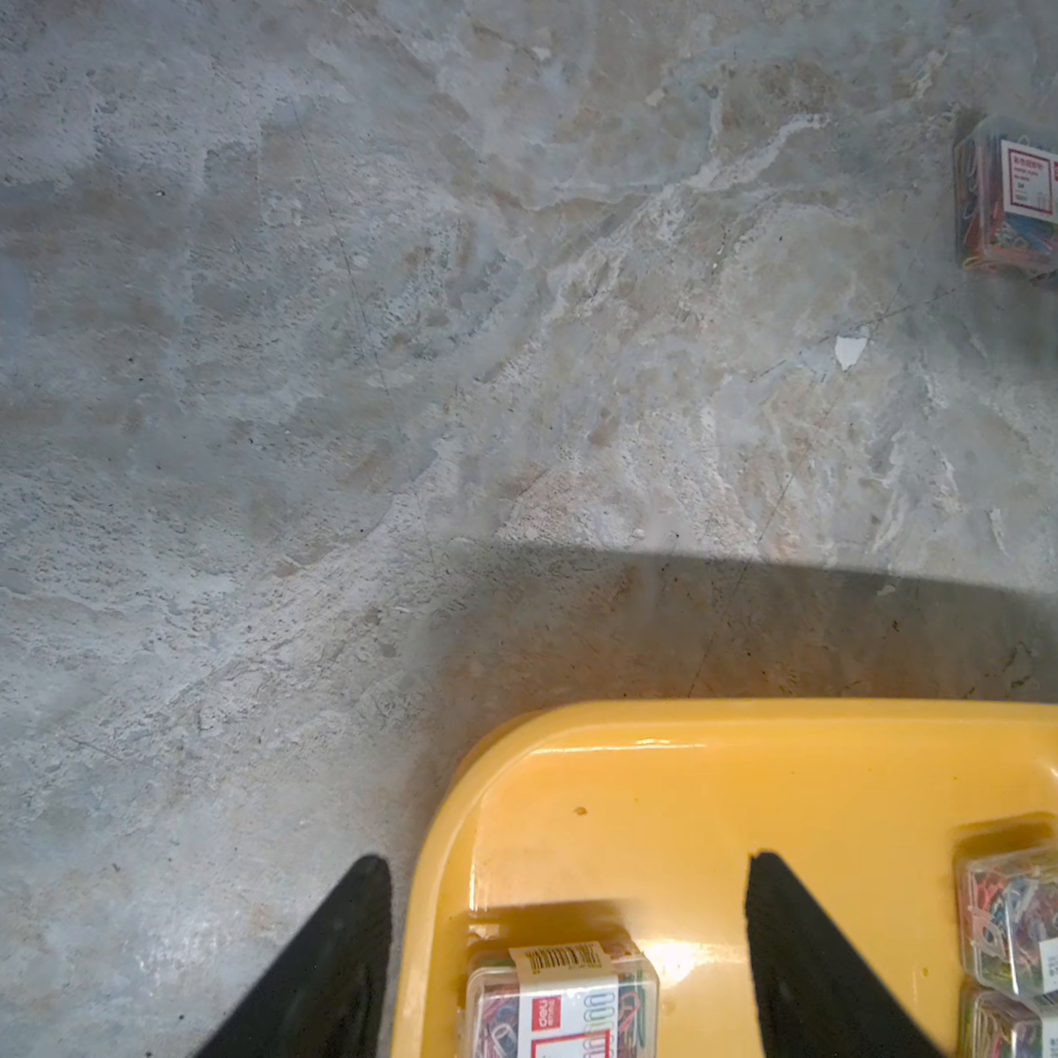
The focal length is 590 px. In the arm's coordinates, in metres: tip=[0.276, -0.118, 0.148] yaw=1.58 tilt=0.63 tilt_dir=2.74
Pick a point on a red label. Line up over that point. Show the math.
Red label: at (545, 1008)
Going straight down, the gripper lands at: (497, 765)
Offset right in the image ≈ 0.023 m
Offset up in the image ≈ -0.085 m
Image right, in the arm's axes = (cos(yaw), sin(yaw)) = (cos(1.58), sin(1.58)) = (-0.009, 1.000)
Image up, in the arm's axes = (-sin(yaw), cos(yaw)) = (-1.000, -0.009)
Move = offset right * image right + offset up * image up = 0.023 * (-0.009, 1.000) + (-0.085) * (-1.000, -0.009) = (0.085, 0.024) m
Target = tip + move = (0.276, -0.118) + (0.085, 0.024) = (0.361, -0.094) m
Length of the move = sqrt(0.085^2 + 0.024^2) = 0.088 m
Lined up to begin with (within 0.02 m)? 0.088 >= 0.02, so no
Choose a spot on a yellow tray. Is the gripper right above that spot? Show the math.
Yellow tray: at (621, 806)
Going straight down, the gripper lands at: (497, 765)
Offset right in the image ≈ 0.061 m
Offset up in the image ≈ -0.036 m
Image right, in the arm's axes = (cos(yaw), sin(yaw)) = (cos(1.58), sin(1.58)) = (-0.009, 1.000)
Image up, in the arm's axes = (-sin(yaw), cos(yaw)) = (-1.000, -0.009)
Move = offset right * image right + offset up * image up = 0.061 * (-0.009, 1.000) + (-0.036) * (-1.000, -0.009) = (0.035, 0.061) m
Target = tip + move = (0.276, -0.118) + (0.035, 0.061) = (0.311, -0.057) m
Length of the move = sqrt(0.035^2 + 0.061^2) = 0.070 m
Lined up (within 0.02 m)? 0.070 >= 0.02, so no
